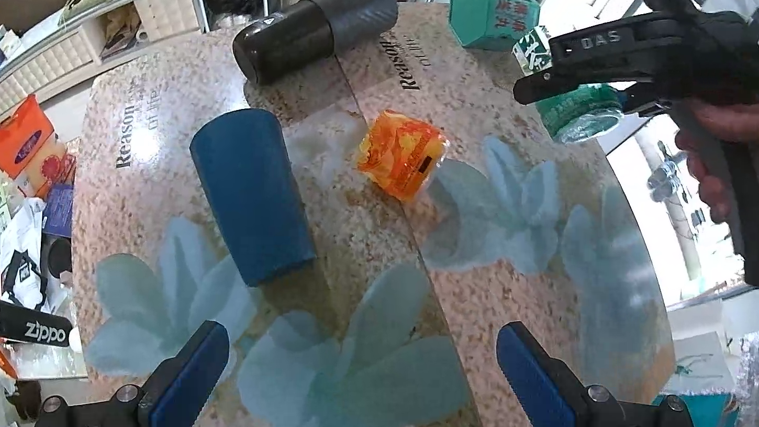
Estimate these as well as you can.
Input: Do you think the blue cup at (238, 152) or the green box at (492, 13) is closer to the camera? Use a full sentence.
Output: Comparing how far the blue cup at (238, 152) and the green box at (492, 13) are from the camera, the nearer is the blue cup.
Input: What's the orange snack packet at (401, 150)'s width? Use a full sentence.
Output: In reality, the orange snack packet at (401, 150) is 5.5 cm wide.
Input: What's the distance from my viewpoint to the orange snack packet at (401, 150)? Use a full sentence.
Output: The estimated depth of the orange snack packet at (401, 150) from the camera is 22.1 cm.
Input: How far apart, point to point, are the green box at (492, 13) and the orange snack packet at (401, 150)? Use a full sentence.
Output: The estimated distance from the orange snack packet at (401, 150) to the green box at (492, 13) is 24.2 cm.
